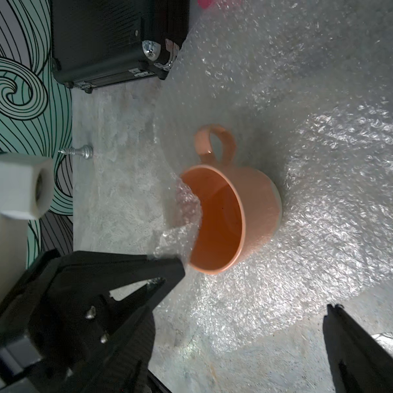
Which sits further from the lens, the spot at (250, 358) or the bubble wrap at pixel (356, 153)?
spot at (250, 358)
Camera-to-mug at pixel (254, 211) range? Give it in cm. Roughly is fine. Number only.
18
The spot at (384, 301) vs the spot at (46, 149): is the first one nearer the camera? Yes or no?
Yes.
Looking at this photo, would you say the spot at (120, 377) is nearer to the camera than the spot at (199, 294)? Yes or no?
Yes.
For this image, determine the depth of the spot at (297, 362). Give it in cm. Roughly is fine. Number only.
24
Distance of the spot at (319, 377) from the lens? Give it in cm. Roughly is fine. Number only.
22
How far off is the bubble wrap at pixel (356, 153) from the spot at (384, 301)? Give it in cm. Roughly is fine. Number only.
13
